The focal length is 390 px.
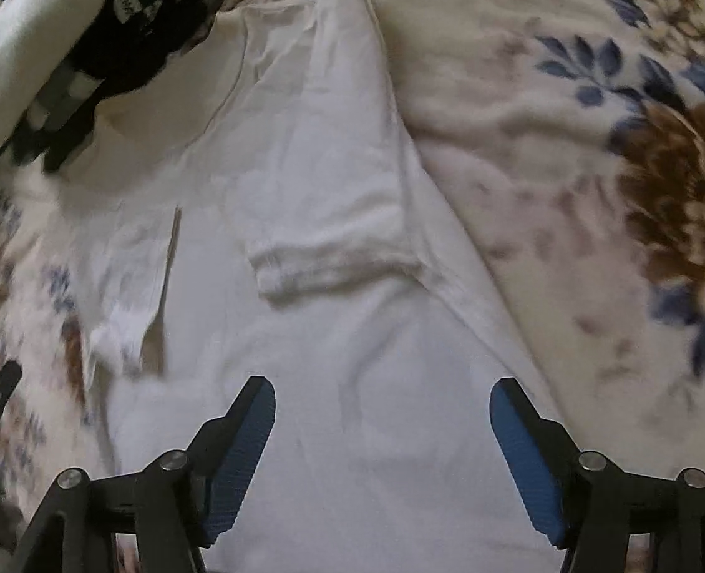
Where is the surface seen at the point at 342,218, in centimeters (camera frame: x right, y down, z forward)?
(-0.7, -4.9, 27.4)

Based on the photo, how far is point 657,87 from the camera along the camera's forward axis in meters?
0.187

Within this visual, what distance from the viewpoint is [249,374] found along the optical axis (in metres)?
0.306

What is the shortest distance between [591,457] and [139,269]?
1.286ft

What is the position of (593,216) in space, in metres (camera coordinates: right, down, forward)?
(0.161, -0.048, 0.217)

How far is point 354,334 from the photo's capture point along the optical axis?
276 mm

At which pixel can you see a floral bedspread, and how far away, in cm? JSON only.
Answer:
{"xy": [666, 122], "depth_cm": 18.9}

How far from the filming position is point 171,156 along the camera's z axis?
33.0cm

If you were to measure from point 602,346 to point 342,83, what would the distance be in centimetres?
27.1

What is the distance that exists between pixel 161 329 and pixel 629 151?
16.72 inches

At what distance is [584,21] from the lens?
201 mm

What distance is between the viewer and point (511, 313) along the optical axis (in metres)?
0.239

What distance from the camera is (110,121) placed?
0.355m

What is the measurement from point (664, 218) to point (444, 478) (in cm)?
24.9

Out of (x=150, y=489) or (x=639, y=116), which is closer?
(x=150, y=489)

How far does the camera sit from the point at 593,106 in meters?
0.208

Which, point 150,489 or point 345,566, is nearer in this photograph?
point 150,489

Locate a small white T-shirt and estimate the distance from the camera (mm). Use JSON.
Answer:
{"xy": [322, 209], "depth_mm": 279}

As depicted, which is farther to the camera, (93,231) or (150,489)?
(93,231)
